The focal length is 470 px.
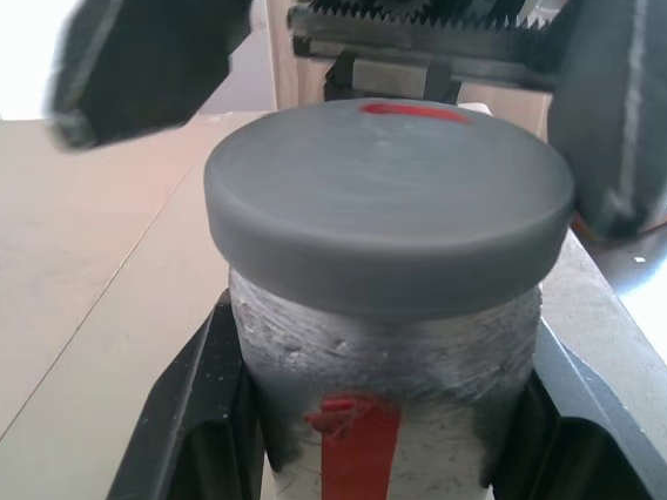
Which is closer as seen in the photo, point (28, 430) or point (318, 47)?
point (318, 47)

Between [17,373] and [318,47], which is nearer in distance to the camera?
[318,47]

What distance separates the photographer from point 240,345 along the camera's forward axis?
6.8 centimetres

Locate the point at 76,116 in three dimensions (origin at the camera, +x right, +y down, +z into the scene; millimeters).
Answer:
(-41, -22, 73)

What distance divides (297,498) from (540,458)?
0.04m

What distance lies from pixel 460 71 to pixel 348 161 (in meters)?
0.05

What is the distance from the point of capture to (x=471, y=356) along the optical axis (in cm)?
5.7

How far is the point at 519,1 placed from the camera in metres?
0.09

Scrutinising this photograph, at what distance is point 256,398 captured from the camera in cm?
6.8

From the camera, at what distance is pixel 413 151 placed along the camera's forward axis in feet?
0.21

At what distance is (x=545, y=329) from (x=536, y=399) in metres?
0.02

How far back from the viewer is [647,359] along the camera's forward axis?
274 millimetres

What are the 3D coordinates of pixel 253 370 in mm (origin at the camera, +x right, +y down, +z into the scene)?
(-11, 17, 65)

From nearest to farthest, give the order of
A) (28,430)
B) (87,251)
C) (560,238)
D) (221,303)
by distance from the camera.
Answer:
(560,238) → (221,303) → (28,430) → (87,251)

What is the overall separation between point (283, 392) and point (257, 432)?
0.044 feet

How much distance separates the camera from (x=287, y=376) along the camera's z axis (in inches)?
2.37

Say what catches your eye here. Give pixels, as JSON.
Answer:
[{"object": "scuffed clear jar", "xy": [393, 352]}, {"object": "grey lid", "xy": [386, 194]}]

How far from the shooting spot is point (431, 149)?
63 mm
